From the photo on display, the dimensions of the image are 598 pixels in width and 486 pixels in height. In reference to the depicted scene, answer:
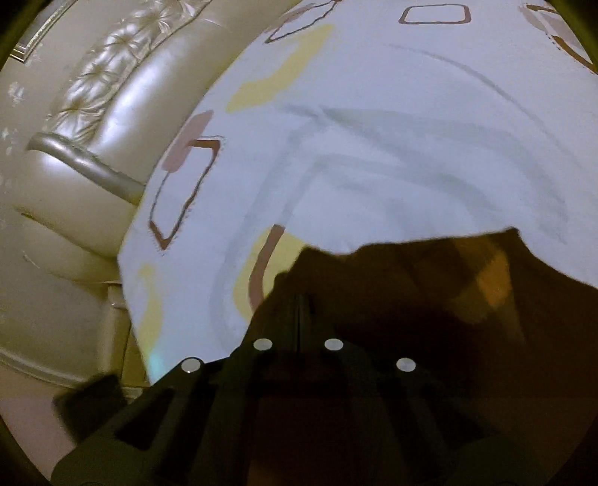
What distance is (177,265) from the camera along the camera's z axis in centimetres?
30.2

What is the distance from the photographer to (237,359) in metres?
0.07

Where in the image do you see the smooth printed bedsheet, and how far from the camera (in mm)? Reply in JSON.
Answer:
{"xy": [374, 150], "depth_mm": 159}

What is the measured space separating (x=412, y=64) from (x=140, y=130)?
707mm

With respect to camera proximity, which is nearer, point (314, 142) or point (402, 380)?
point (402, 380)

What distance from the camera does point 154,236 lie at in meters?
0.40

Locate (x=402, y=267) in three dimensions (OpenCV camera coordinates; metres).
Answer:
(0.060, 0.014, 0.124)

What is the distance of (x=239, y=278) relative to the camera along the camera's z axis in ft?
0.68

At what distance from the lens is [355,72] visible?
20.2 cm

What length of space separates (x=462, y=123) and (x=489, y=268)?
0.10m

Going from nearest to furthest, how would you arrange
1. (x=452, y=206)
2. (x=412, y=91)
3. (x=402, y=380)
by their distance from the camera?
(x=402, y=380) → (x=452, y=206) → (x=412, y=91)

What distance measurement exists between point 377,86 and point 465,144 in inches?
4.39

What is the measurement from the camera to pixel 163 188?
465 millimetres

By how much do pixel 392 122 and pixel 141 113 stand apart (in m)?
0.72

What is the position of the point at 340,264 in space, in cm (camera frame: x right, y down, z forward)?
(2.7, 1.4, 14.9)

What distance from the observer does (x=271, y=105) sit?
28.5 centimetres

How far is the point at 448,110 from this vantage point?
4.96 inches

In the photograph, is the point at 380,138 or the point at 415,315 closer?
the point at 415,315
